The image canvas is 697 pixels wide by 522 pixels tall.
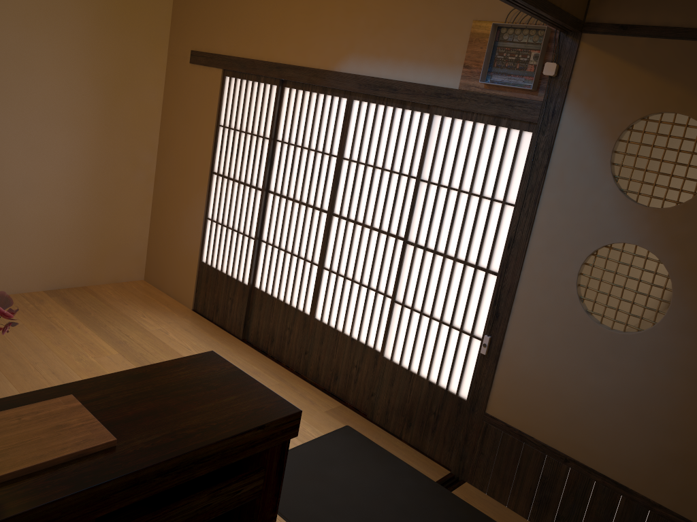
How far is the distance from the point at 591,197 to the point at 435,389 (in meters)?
1.42

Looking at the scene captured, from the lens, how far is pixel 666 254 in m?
2.65

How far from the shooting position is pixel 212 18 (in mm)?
4717

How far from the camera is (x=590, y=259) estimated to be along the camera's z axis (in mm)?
4128

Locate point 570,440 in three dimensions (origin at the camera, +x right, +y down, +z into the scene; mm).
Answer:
(1101, 978, 2989)

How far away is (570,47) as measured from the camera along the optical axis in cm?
287

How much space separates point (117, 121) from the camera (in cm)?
500

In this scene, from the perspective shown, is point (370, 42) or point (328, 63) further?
point (328, 63)

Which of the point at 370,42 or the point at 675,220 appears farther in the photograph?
the point at 370,42

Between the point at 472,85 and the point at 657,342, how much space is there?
5.17 ft

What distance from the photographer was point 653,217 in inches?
106

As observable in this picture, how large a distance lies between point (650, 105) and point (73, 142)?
13.5 feet

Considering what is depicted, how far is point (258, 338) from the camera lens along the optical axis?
463 cm

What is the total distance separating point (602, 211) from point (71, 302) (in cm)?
399

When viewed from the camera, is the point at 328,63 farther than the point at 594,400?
Yes

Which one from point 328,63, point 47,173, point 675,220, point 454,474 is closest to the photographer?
point 675,220

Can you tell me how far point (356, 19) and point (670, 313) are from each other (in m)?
2.44

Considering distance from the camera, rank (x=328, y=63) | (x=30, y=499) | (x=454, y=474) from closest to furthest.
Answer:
(x=30, y=499) → (x=454, y=474) → (x=328, y=63)

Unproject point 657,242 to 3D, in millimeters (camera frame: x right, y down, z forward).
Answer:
(1370, -6, 2678)

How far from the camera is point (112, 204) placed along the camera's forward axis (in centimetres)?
518

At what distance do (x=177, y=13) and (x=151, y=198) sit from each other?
161 centimetres

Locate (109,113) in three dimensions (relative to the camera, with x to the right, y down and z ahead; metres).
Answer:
(-1.96, -1.06, 4.93)

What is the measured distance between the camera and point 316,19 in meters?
3.97
